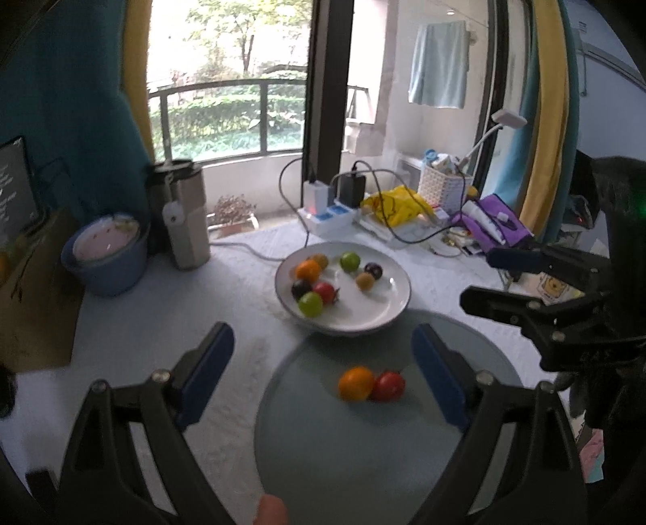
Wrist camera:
Relative to the camera, point x=219, y=264 sits at a depth of 37.3 cm.
Relative to the camera, point x=230, y=366 sits at a depth of 23.6 cm.
Relative to the camera, point x=117, y=356 sits at a depth of 20.8 cm.
Relative to the camera, point x=176, y=205 sits at a depth of 27.5 cm.
Relative to the camera, point x=462, y=260 sits at a depth of 41.6 cm.
